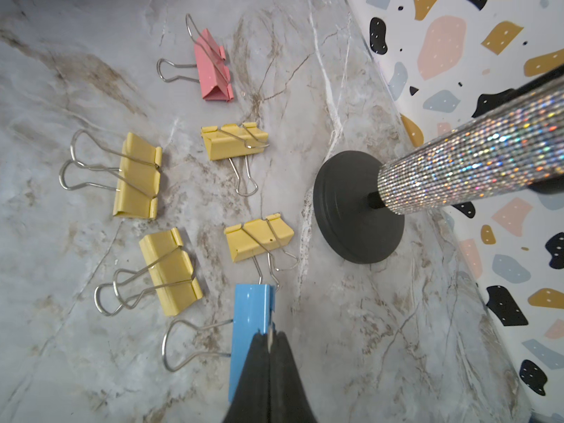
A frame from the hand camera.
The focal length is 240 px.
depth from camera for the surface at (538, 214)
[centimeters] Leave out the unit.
29.0
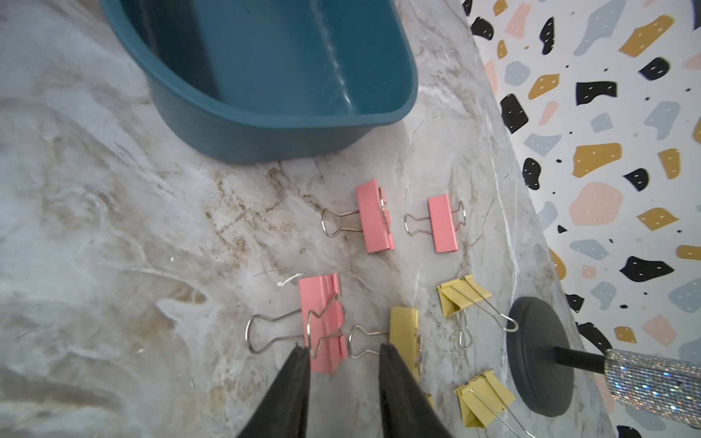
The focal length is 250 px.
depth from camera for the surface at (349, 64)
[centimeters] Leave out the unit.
22.4
